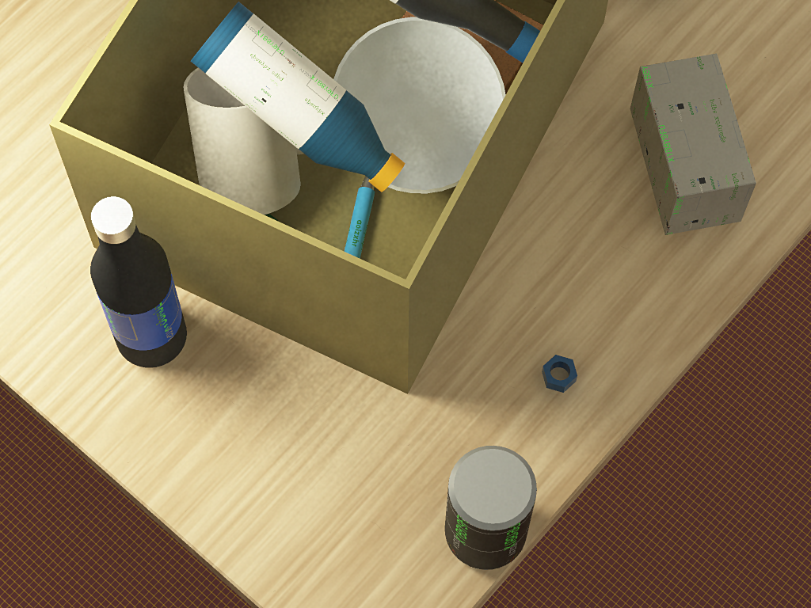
Query: How far does the camera sit from the bowl near column 424, row 96?
A: 3 feet
B: 5 feet
Result: B
Query: what is distance between the bottle near column 135, row 287 and the bowl near column 424, row 96
No need to be exact.
Result: 1 foot
Query: What's the range from the camera to the surface at column 116, row 173?
A: 5 feet
B: 10 feet
Result: A
Query: What's the as-the-crow-flies distance from the marker near column 359, row 218 to the box near column 691, row 144? No need to be exact.
Result: 1 foot
